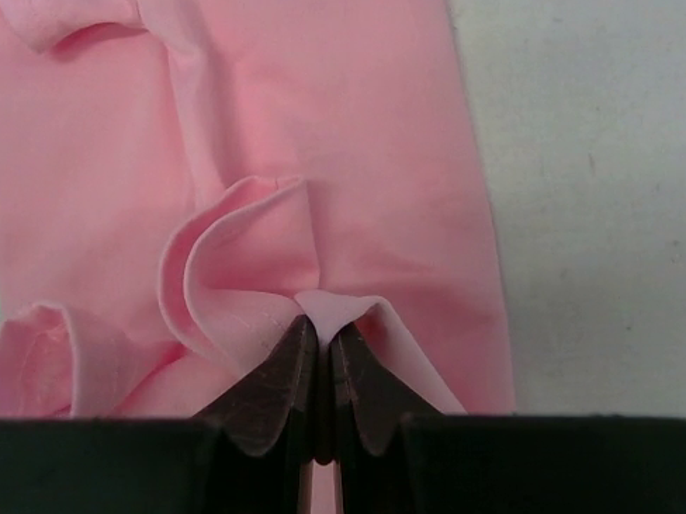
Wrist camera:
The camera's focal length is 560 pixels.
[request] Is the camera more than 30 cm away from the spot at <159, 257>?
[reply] No
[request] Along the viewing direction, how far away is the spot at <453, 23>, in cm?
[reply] From the viewpoint of this photo, the spot at <453, 23> is 19.5 cm away.
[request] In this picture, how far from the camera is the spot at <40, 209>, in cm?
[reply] The depth of the spot at <40, 209> is 21.9 cm.
